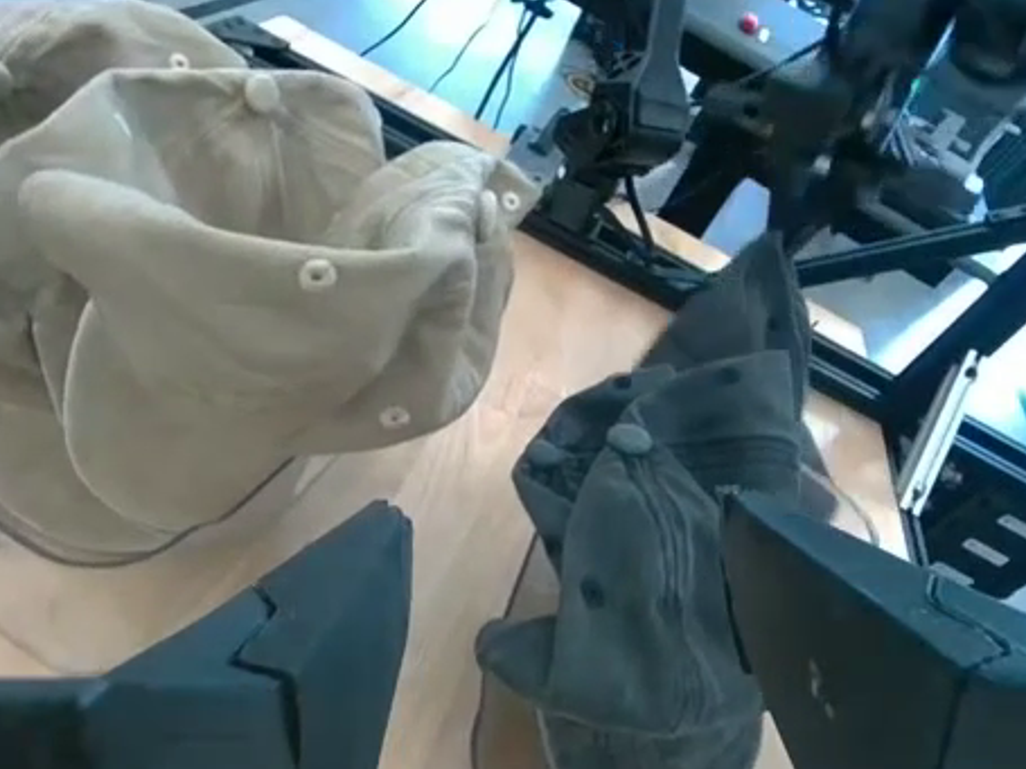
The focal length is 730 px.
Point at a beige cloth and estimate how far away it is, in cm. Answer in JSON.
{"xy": [167, 296], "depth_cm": 18.4}
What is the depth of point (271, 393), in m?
0.203
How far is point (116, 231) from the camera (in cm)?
17.8
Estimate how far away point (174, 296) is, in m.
0.183
